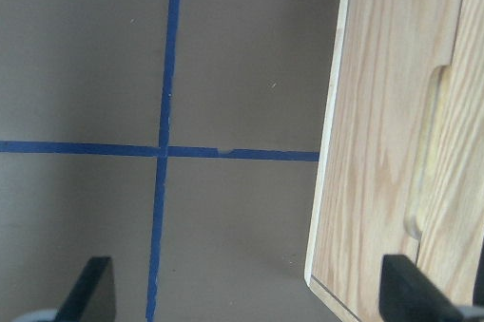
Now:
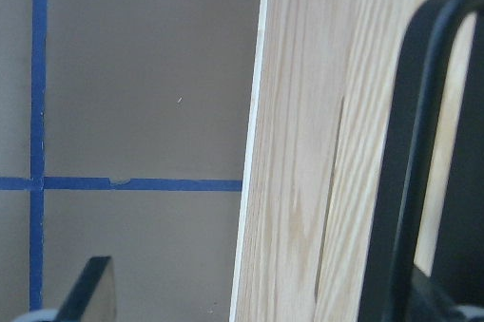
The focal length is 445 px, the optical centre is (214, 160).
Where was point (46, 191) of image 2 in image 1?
[169, 158]
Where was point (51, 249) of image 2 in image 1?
[170, 205]
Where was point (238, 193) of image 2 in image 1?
[315, 162]
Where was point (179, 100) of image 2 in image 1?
[273, 85]
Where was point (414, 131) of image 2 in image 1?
out of view
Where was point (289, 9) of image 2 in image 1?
[372, 12]
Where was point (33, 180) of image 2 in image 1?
[160, 149]
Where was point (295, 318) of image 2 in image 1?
[384, 247]
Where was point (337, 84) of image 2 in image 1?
[424, 66]
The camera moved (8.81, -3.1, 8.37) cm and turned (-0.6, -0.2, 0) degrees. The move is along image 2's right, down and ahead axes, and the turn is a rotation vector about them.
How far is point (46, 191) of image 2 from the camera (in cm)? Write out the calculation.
In image 1: (169, 158)
Lens distortion: small
Corrected for the turn = (169, 158) rotated by (0.6, 0.2, 0) degrees = (171, 153)
Parallax in x = 171 − 46 = 125 px
Pixels from centre = 171 − 214 = -43 px
Depth = (focal length × move right − pixels from centre × move ahead) ÷ parallax = (445 × 8.81 − (-43) × 8.37) ÷ 125 = (3920.45 − (-359.91)) ÷ 125 = 4280.36 ÷ 125 = 34.2 cm
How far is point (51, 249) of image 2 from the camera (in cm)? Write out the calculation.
In image 1: (170, 205)
Lens distortion: small
Corrected for the turn = (170, 205) rotated by (0.6, 0.2, 0) degrees = (172, 200)
Parallax in x = 172 − 51 = 121 px
Pixels from centre = 172 − 214 = -42 px
Depth = (focal length × move right − pixels from centre × move ahead) ÷ parallax = (445 × 8.81 − (-42) × 8.37) ÷ 121 = (3920.45 − (-351.54)) ÷ 121 = 4271.99 ÷ 121 = 35.3 cm
